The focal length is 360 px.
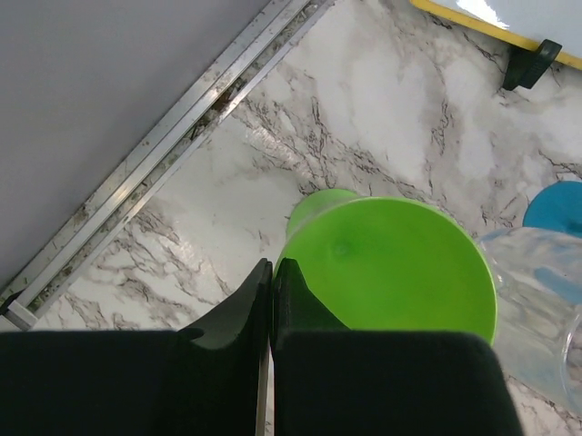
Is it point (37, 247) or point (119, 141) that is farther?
point (37, 247)

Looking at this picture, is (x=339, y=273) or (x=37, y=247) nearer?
(x=339, y=273)

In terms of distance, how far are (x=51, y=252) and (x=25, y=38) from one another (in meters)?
0.213

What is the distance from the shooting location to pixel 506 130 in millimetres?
284

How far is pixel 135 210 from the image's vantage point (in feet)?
0.912

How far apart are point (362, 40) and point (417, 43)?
43 mm

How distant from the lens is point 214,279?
28.8 cm

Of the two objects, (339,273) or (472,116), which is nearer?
(339,273)

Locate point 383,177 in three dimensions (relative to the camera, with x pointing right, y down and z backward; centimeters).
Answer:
(7.1, -3.6, -28.4)

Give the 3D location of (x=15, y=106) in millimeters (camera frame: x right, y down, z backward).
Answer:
(-123, -51, -155)

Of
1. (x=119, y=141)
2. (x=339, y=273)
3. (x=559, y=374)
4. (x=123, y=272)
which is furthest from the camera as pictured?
(x=123, y=272)

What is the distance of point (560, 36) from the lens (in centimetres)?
24.2

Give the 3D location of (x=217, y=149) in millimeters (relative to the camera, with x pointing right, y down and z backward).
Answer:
(-59, -57, -274)

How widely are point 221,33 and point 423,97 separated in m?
0.160

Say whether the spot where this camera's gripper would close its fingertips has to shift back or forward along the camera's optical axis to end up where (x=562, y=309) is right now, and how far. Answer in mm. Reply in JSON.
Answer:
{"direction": "back", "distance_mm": 22}

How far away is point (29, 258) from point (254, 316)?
0.970 ft

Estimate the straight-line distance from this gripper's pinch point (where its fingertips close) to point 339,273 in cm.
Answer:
4.3

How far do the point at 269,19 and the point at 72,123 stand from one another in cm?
17.0

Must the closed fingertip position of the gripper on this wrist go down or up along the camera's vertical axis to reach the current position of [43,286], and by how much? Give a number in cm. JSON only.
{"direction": "down", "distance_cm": 3.5}

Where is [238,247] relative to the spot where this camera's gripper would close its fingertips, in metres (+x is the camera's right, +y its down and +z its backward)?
(-0.037, 0.001, -0.137)

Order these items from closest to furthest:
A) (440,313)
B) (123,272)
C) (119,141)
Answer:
1. (440,313)
2. (119,141)
3. (123,272)

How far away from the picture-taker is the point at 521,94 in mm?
281

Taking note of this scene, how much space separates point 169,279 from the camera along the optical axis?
0.287 metres

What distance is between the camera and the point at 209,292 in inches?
11.41

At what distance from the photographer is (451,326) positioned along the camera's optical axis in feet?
0.478

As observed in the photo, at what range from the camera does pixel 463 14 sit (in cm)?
24.0
